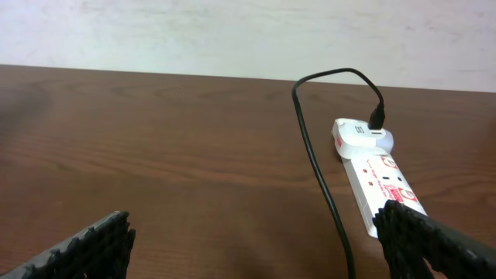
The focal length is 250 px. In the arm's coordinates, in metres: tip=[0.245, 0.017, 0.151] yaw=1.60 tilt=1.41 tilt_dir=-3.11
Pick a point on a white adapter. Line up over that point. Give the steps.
White adapter: at (358, 133)
Where the gripper would land: below the image
Error right in the image ~ 0.148 m
Error up in the image ~ 0.219 m
Image right, in the arm's axes = (cos(yaw), sin(yaw)) = (cos(1.60), sin(1.60)) = (-0.029, 1.000)
Image up, in the arm's axes = (-sin(yaw), cos(yaw)) = (-1.000, -0.029)
Move = error right * image right + error up * image up = 0.148 * (-0.029, 1.000) + 0.219 * (-1.000, -0.029) = (-0.223, 0.142) m
New position = tip + move = (0.245, 0.017) + (-0.223, 0.142) = (0.022, 0.159) m
Length of the move = sqrt((-0.223)**2 + 0.142**2) = 0.264 m
Already lined up (within 0.02 m)? 0.264 >= 0.02, so no
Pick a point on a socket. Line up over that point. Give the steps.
Socket: at (384, 182)
Where the gripper would land: below the image
Error right in the image ~ 0.170 m
Error up in the image ~ 0.163 m
Image right, in the arm's axes = (cos(yaw), sin(yaw)) = (cos(1.60), sin(1.60)) = (-0.029, 1.000)
Image up, in the arm's axes = (-sin(yaw), cos(yaw)) = (-1.000, -0.029)
Move = error right * image right + error up * image up = 0.170 * (-0.029, 1.000) + 0.163 * (-1.000, -0.029) = (-0.168, 0.165) m
New position = tip + move = (0.245, 0.017) + (-0.168, 0.165) = (0.077, 0.182) m
Length of the move = sqrt((-0.168)**2 + 0.165**2) = 0.235 m
Already lined up (within 0.02 m)? 0.235 >= 0.02, so no
